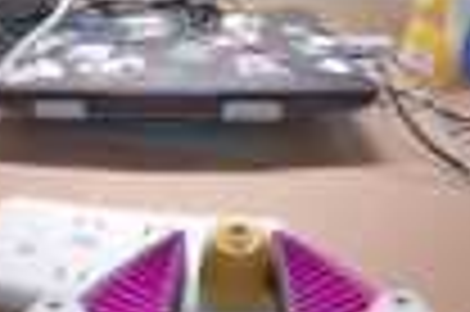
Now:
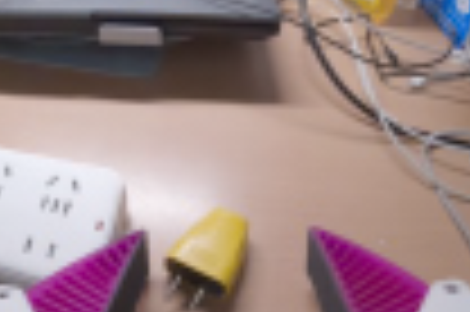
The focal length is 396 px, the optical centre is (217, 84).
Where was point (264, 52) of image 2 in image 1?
[352, 122]
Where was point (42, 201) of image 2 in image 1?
hidden
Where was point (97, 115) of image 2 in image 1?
[224, 185]
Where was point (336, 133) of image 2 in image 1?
[430, 181]
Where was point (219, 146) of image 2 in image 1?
[342, 203]
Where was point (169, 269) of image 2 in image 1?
hidden
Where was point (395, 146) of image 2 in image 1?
out of view
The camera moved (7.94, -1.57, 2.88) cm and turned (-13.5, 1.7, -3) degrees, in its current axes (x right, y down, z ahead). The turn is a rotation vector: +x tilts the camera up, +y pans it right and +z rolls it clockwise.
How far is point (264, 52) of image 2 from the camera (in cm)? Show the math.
In image 1: (352, 122)
Lens distortion: too large to triangulate
Depth by eye ≈ 34.9 cm
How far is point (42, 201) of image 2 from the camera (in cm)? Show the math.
In image 1: hidden, so can't triangulate
Depth by eye ≈ 17.9 cm
